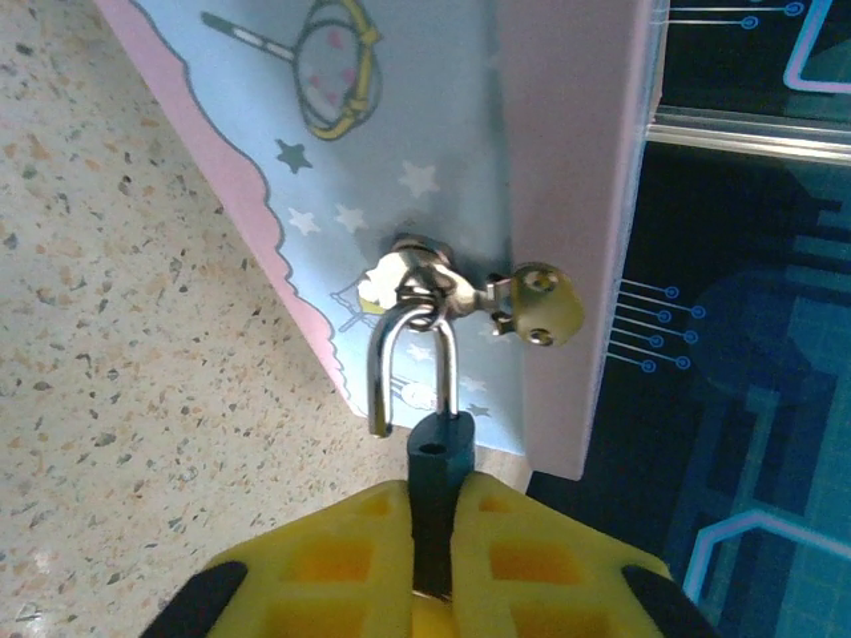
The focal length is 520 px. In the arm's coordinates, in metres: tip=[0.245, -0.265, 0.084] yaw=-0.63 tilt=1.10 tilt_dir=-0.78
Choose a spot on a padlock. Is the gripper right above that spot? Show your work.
Padlock: pixel (439, 459)
Where the gripper would land: (156, 381)
Gap right in the picture ≈ -0.002 m
Gap up in the picture ≈ 0.016 m, after correcting for the viewing angle (in raw pixels, the point is below the landing spot)
Picture right, in the arm's axes = (cos(yaw), sin(yaw)) = (cos(-0.63), sin(-0.63)) = (0.808, -0.589)
Picture up, in the arm's axes = (-sin(yaw), cos(yaw)) = (0.589, 0.808)
Move = gap right × picture right + gap up × picture up = -0.002 × (0.808, -0.589) + 0.016 × (0.589, 0.808) = (0.008, 0.014) m
Target = tip + move = (0.245, -0.265) + (0.008, 0.014) = (0.253, -0.251) m
Distance to move = √(0.008² + 0.014²) = 0.016 m
Lined up (within 0.02 m)? 0.016 < 0.02, so yes
